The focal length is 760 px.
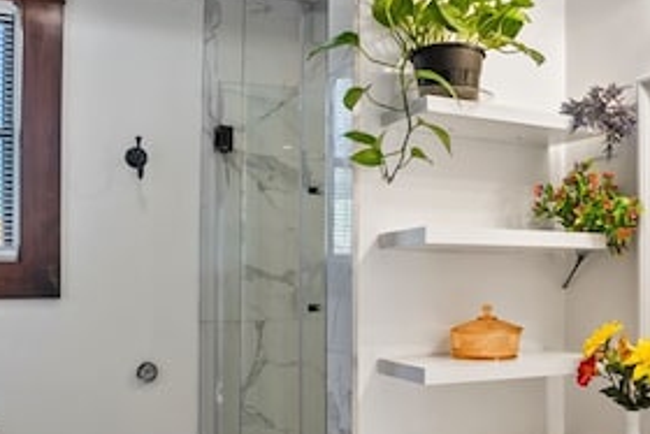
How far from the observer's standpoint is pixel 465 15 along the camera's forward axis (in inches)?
62.0

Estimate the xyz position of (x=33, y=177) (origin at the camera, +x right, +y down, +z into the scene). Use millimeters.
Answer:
(-893, -112, 2512)

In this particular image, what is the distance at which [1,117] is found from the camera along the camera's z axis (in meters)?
2.54

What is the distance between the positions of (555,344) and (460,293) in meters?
0.32

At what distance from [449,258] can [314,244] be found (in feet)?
2.18

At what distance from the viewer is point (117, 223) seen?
2.59 metres

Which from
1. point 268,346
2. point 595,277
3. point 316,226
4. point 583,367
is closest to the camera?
point 583,367

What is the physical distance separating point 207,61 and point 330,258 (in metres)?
1.25

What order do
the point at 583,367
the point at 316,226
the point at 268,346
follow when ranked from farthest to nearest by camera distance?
the point at 268,346
the point at 316,226
the point at 583,367

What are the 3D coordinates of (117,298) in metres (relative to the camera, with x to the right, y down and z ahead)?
(-0.67, 0.27, 2.57)

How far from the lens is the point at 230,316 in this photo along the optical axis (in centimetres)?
270

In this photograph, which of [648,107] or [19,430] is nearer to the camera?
[648,107]

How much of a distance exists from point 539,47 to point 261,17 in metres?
1.28

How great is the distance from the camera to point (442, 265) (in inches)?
67.6

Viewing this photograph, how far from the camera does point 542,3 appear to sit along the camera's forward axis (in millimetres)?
1898

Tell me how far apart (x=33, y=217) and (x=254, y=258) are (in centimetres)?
70

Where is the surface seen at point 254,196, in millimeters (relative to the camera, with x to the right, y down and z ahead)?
(-238, -66, 2737)

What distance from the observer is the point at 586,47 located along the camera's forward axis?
1.83 metres

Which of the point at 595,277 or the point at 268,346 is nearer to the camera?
the point at 595,277

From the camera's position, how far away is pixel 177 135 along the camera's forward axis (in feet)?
8.83

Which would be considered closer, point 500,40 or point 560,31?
point 500,40

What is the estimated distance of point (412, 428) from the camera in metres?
1.64

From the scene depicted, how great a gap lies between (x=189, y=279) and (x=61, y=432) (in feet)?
2.08
